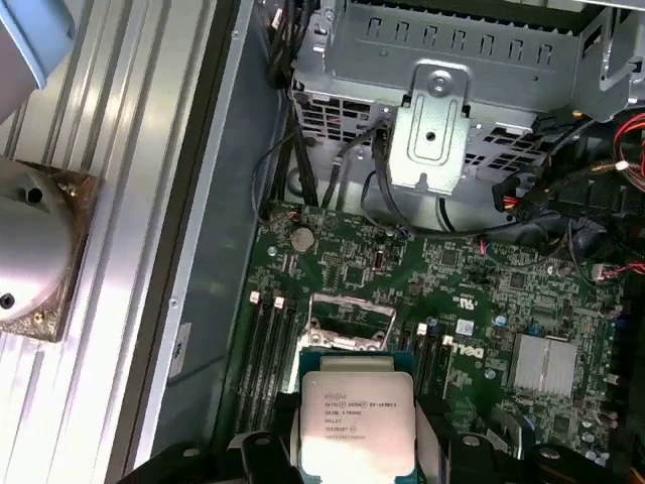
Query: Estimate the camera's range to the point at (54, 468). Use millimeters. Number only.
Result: 354
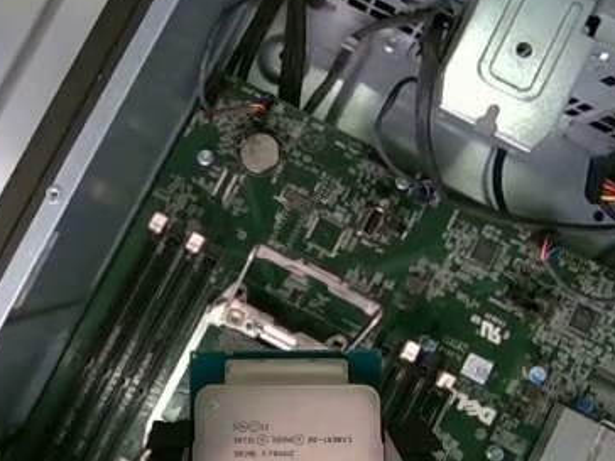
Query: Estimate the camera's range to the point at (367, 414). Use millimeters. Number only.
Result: 152
